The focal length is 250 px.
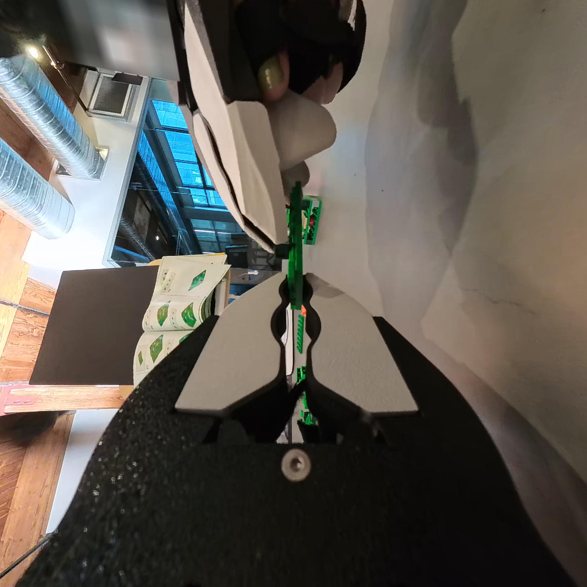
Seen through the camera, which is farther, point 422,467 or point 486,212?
point 486,212

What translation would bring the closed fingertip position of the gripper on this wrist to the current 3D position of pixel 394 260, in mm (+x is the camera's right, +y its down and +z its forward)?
(63, -12, 12)

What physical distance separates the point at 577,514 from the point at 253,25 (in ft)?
0.60

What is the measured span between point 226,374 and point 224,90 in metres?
0.10

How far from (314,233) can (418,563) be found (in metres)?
0.35

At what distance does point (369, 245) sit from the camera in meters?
0.19

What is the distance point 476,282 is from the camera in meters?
0.10

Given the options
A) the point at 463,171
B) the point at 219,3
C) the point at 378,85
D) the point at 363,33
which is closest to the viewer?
the point at 219,3

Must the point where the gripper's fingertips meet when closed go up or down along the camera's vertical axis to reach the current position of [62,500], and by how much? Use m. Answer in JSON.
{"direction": "down", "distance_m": 2.521}

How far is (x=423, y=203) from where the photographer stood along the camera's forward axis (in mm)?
131

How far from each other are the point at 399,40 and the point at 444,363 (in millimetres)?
204

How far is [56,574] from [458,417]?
8.4 cm

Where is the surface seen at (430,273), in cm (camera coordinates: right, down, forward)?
(6.9, -1.0, 12.4)

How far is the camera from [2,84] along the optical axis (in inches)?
75.78

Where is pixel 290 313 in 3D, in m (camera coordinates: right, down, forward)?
(-0.007, 0.044, 0.552)

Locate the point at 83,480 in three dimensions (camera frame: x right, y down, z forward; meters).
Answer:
(-0.043, 0.038, 0.051)

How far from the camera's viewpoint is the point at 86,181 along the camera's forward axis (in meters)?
2.88

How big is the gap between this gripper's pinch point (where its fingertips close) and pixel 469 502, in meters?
0.11

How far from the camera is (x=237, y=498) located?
0.04 meters

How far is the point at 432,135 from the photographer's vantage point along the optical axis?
12.7cm

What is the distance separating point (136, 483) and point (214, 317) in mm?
55

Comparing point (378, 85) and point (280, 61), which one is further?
point (378, 85)

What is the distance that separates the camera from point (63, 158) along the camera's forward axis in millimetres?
2592

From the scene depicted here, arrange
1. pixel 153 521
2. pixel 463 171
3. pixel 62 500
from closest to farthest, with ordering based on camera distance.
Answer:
pixel 153 521 → pixel 463 171 → pixel 62 500

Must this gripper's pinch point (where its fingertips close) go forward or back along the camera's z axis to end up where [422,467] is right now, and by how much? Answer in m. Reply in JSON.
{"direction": "back", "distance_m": 0.095}

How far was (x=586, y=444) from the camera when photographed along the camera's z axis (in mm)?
64

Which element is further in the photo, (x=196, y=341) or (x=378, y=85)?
(x=378, y=85)
